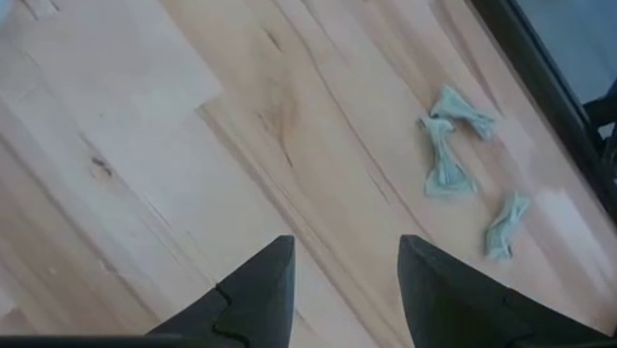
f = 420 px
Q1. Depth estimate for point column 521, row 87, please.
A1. 13.6 inches

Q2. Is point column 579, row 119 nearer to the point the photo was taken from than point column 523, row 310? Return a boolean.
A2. False

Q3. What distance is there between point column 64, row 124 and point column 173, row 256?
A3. 3.0 inches

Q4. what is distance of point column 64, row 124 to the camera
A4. 7.3 inches

